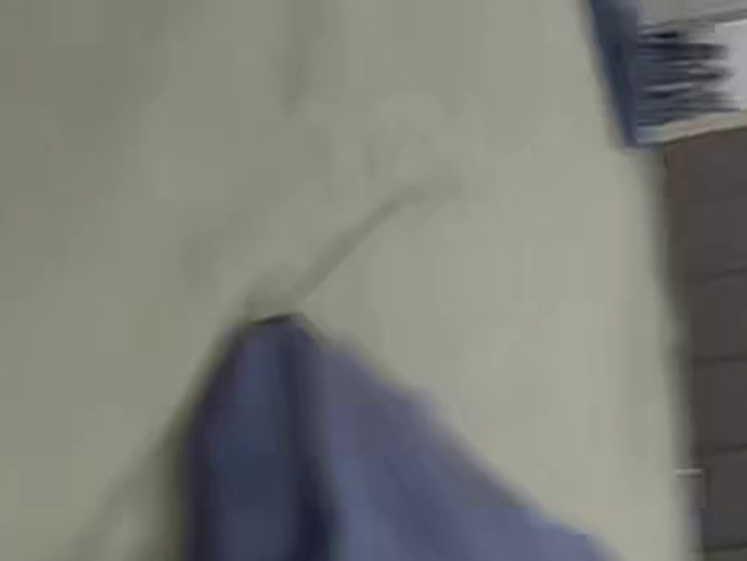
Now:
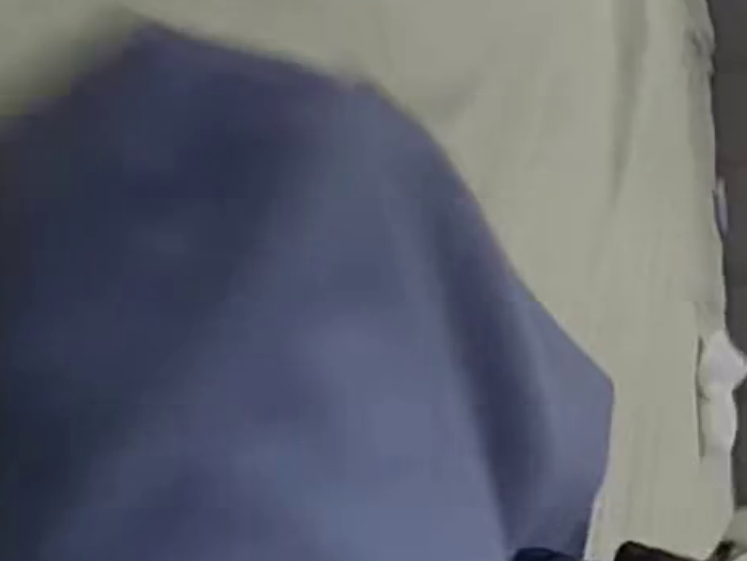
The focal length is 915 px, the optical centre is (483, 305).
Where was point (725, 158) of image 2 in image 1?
[694, 444]
